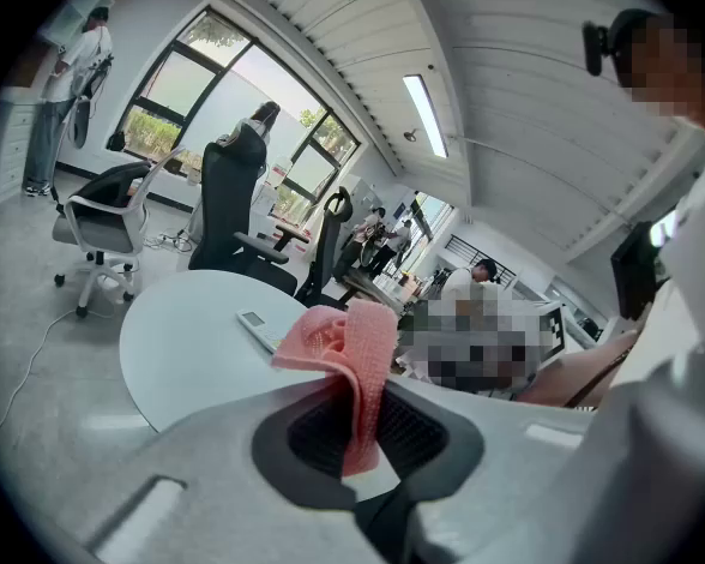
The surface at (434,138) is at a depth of 1.873 m.
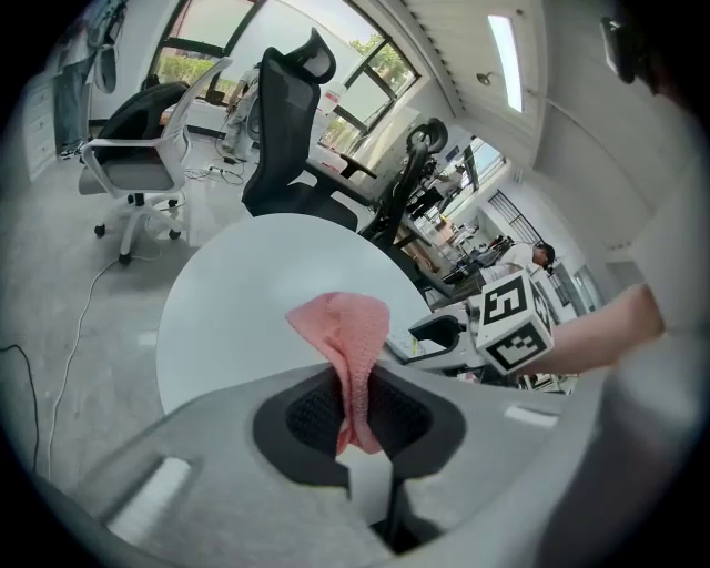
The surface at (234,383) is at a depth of 0.111 m.
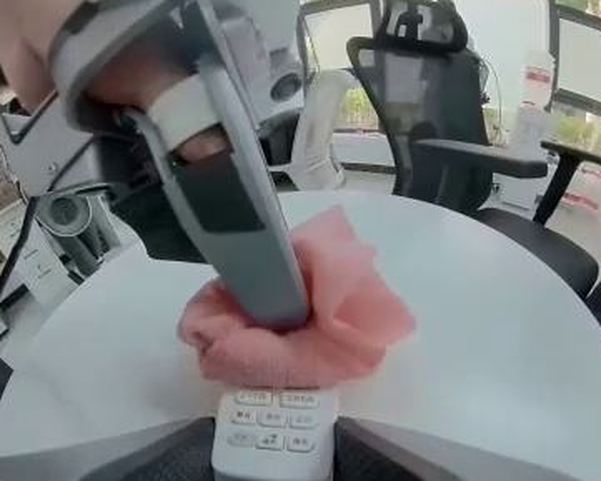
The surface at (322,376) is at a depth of 0.092 m.
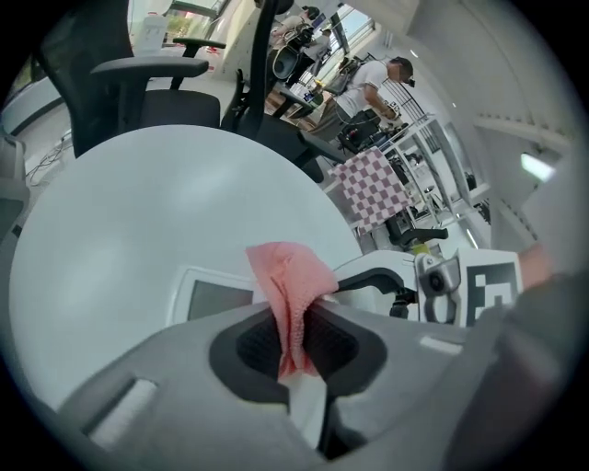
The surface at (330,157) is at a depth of 0.495 m.
